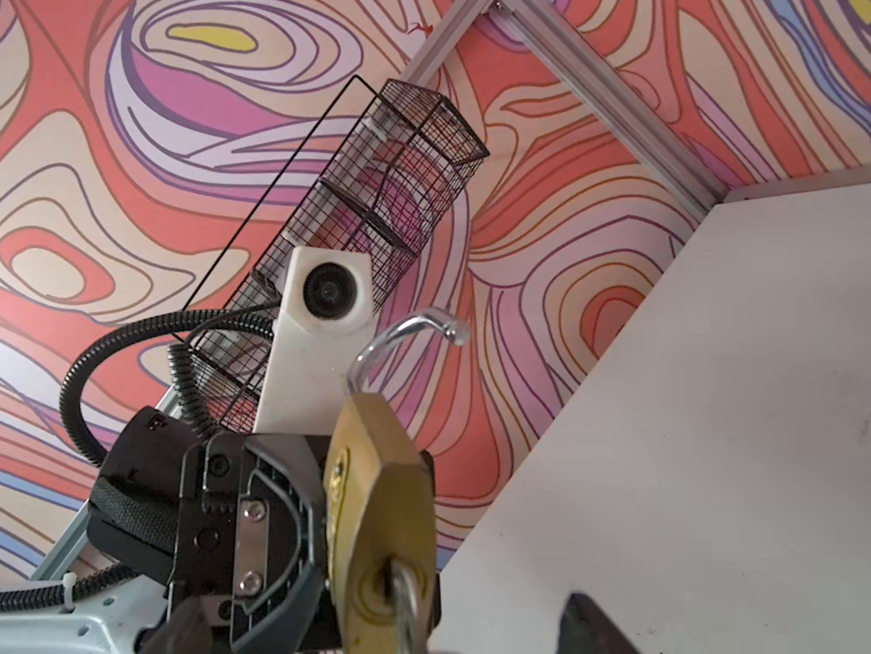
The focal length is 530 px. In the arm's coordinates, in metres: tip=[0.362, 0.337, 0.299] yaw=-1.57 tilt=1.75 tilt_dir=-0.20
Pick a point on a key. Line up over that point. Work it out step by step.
Key: pixel (408, 620)
Where the gripper would land: below the picture
Offset right in the picture ≈ -0.005 m
Offset up in the picture ≈ 0.018 m
Picture right, in the arm's axes = (cos(yaw), sin(yaw)) = (cos(-1.57), sin(-1.57)) = (0.001, -1.000)
Picture up, in the arm's axes = (-sin(yaw), cos(yaw)) = (1.000, 0.001)
Move = offset right × picture right + offset up × picture up = -0.005 × (0.001, -1.000) + 0.018 × (1.000, 0.001) = (0.018, 0.005) m
Goal = tip + move = (0.362, 0.337) + (0.018, 0.005) = (0.380, 0.342) m
Length of the move = √(0.018² + 0.005²) = 0.019 m
Lined up already (within 0.02 m)? 0.019 < 0.02, so yes
